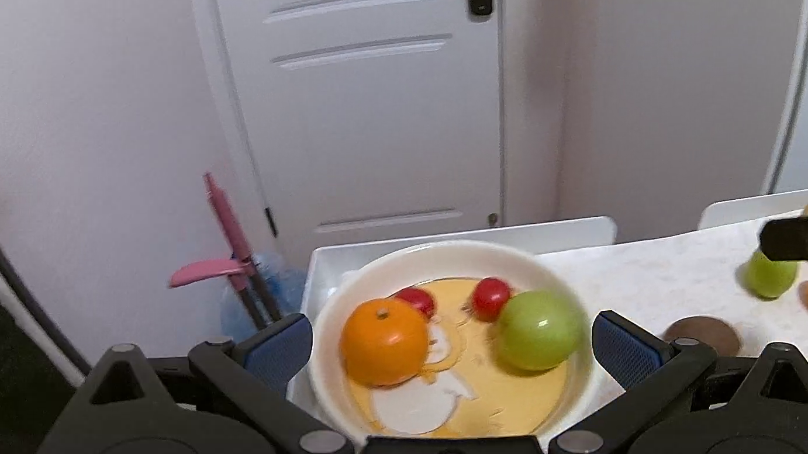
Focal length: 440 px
- Which direction, left or right, would the orange at [385, 342] need to go to end up on the other side of the green apple at [537, 330] as seen by the camera?
= right
- Counting objects from the left edge of the photo, would the orange at [385, 342] be counted before the green apple at [537, 330]?
= yes
